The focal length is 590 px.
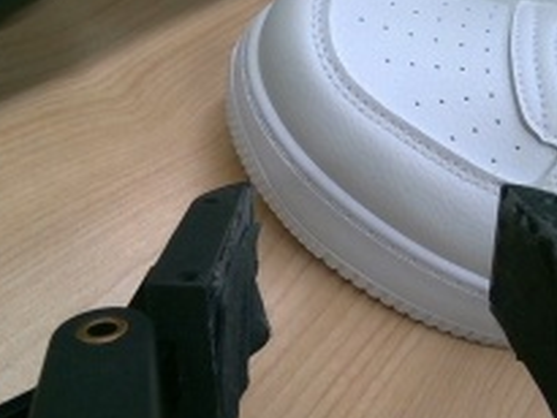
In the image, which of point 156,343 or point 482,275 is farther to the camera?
point 482,275

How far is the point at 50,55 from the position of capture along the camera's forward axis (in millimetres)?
202

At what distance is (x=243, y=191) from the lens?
0.103m

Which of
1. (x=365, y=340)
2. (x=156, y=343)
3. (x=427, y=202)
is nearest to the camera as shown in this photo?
(x=156, y=343)

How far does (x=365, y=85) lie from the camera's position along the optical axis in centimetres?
15.7

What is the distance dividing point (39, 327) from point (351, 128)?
97mm

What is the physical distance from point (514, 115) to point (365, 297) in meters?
0.072

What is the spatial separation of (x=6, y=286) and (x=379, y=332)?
107 millimetres

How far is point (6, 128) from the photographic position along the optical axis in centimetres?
18.4

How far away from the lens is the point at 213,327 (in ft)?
0.255

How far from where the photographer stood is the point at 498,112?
0.514 feet

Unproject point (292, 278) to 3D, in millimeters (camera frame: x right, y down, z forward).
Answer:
(5, 22, 184)

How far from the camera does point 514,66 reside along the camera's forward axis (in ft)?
0.524

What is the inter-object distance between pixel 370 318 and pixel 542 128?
0.249 feet

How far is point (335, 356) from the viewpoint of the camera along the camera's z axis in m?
0.174

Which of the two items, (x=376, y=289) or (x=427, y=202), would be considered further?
(x=376, y=289)

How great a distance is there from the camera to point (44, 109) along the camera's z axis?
191mm

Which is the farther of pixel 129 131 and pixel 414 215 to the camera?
pixel 129 131

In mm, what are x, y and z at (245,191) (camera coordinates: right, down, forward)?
(-6, -3, 105)

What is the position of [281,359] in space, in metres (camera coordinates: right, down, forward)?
(0.001, 0.044, 0.170)

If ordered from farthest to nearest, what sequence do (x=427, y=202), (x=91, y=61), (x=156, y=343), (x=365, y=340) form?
(x=91, y=61) → (x=365, y=340) → (x=427, y=202) → (x=156, y=343)

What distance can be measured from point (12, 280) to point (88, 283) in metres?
0.019

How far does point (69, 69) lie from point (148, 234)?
0.218 ft
